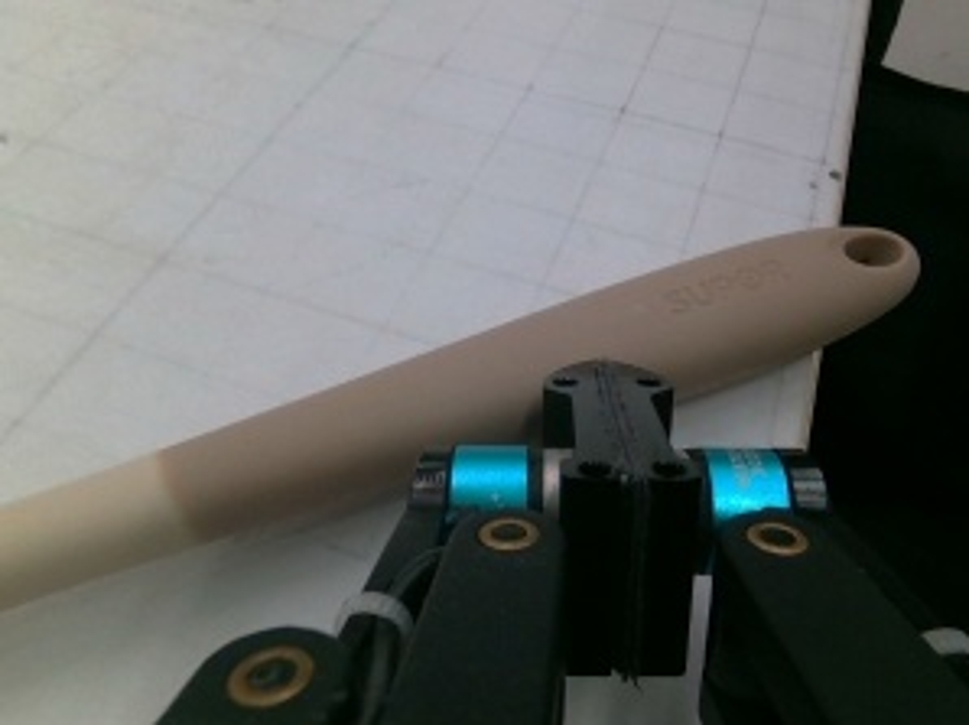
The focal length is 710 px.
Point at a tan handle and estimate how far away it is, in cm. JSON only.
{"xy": [733, 313], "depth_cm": 11.0}
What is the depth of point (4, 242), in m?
0.14
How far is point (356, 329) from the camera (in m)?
0.13
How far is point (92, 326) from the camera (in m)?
0.13
